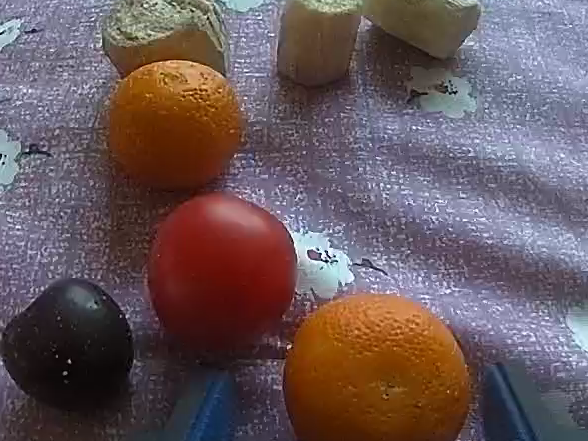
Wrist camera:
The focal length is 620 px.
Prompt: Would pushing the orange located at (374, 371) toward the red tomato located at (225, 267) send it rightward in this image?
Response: no

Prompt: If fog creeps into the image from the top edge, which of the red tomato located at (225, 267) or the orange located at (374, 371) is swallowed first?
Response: the red tomato

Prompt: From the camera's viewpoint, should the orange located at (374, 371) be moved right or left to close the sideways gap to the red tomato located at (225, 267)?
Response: left

